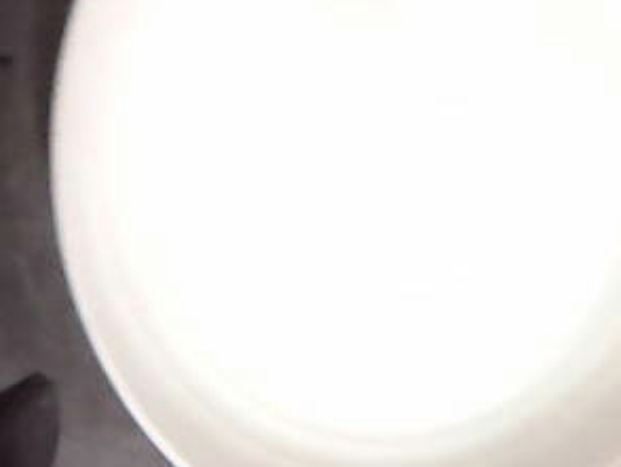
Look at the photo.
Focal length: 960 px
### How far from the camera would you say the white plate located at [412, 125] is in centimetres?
25.2 cm

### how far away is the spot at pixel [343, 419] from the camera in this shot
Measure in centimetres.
24.7 cm

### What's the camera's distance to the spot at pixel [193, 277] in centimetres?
23.6 cm

